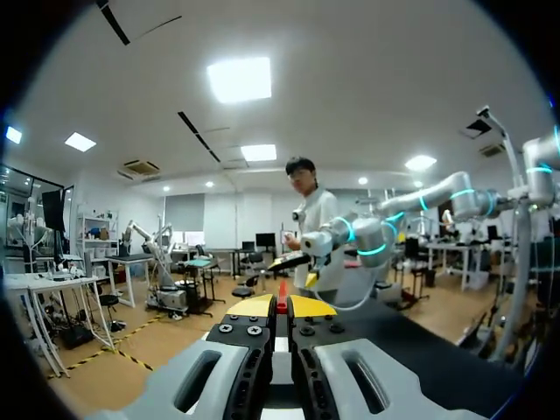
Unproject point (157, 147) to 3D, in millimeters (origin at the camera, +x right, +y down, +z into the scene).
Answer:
(-2146, -1165, 2433)

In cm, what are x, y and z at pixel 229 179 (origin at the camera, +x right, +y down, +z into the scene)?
(-132.6, -89.0, 431.3)

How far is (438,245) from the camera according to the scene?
2664mm

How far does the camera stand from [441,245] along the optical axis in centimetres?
263.5

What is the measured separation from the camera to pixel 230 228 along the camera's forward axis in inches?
197.86

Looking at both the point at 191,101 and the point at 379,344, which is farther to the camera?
the point at 191,101

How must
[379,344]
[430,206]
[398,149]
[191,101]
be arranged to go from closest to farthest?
1. [379,344]
2. [430,206]
3. [191,101]
4. [398,149]

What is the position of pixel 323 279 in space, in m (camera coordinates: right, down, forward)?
(0.222, 0.360, 1.002)

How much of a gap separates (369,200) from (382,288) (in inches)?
54.54

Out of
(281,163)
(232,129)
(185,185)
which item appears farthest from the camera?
(185,185)

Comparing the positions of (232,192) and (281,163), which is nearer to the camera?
(281,163)

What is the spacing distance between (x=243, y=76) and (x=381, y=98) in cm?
156.8

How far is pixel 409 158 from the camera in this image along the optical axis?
333.6 cm

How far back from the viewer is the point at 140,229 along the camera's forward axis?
79.36 inches

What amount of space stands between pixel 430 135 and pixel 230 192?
506.1 centimetres

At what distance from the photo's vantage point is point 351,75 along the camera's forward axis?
1384 millimetres

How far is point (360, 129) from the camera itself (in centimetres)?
244.1

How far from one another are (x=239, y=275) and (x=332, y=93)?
178.97 inches

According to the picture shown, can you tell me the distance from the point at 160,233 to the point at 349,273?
2.810m

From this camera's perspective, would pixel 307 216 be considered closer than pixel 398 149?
Yes

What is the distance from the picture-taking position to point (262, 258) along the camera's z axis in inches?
125.88

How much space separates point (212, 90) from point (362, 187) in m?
4.690

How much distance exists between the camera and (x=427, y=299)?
201.9 centimetres
